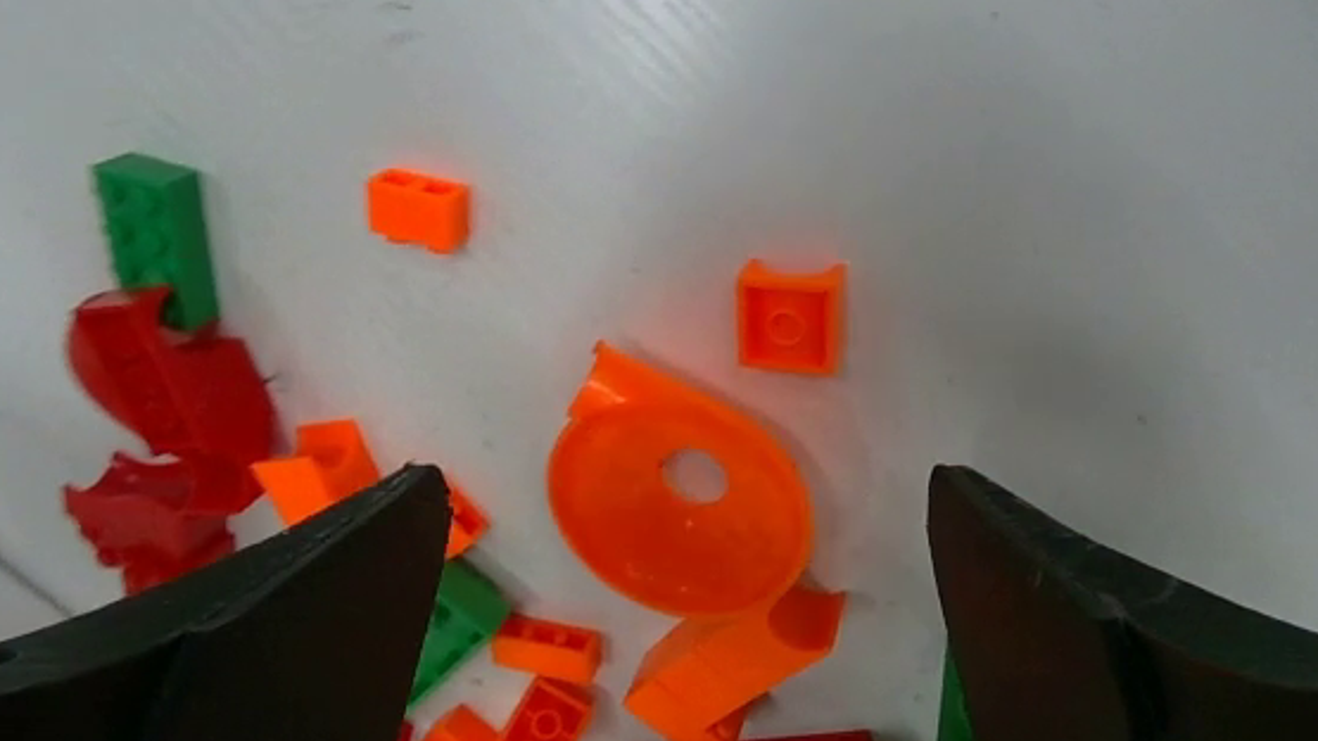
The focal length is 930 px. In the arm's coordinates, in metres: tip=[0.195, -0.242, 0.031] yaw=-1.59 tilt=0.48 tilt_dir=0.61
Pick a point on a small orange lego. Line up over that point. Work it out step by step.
Small orange lego: pixel (787, 312)
Spot straight below the gripper: (701, 450)
Offset right in the image ≈ 0.013 m
Offset up in the image ≈ 0.026 m
Image right, in the arm's axes = (cos(yaw), sin(yaw)) = (cos(-1.59), sin(-1.59)) = (-0.019, -1.000)
Image up, in the arm's axes = (-sin(yaw), cos(yaw)) = (1.000, -0.019)
Move = offset right × image right + offset up × image up = 0.013 × (-0.019, -1.000) + 0.026 × (1.000, -0.019) = (0.026, -0.013) m
Goal = tip + move = (0.195, -0.242) + (0.026, -0.013) = (0.221, -0.255) m
Length of the move = √(0.026² + (-0.013)²) = 0.029 m
Lined up to begin with (within 0.02 m)? 0.029 ≥ 0.02, so no
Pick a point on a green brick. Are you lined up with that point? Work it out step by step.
Green brick: pixel (153, 200)
Spot straight below the gripper: (701, 450)
Offset right in the image ≈ -0.107 m
Offset up in the image ≈ 0.035 m
Image right, in the arm's axes = (cos(yaw), sin(yaw)) = (cos(-1.59), sin(-1.59)) = (-0.019, -1.000)
Image up, in the arm's axes = (-sin(yaw), cos(yaw)) = (1.000, -0.019)
Move = offset right × image right + offset up × image up = -0.107 × (-0.019, -1.000) + 0.035 × (1.000, -0.019) = (0.037, 0.106) m
Goal = tip + move = (0.195, -0.242) + (0.037, 0.106) = (0.232, -0.136) m
Length of the move = √(0.037² + 0.106²) = 0.112 m
Lined up (within 0.02 m)? 0.112 ≥ 0.02, so no
